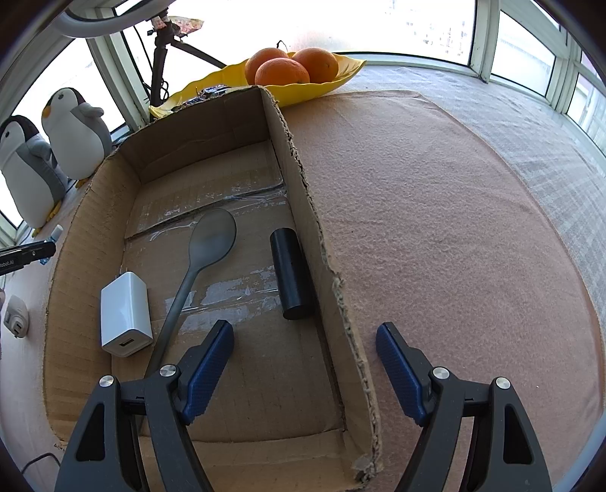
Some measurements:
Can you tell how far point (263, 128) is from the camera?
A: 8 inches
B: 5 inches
A
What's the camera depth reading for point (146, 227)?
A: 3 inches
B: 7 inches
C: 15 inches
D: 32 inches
B
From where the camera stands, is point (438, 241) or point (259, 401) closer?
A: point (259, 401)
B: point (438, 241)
A
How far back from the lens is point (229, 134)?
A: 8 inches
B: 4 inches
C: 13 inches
A
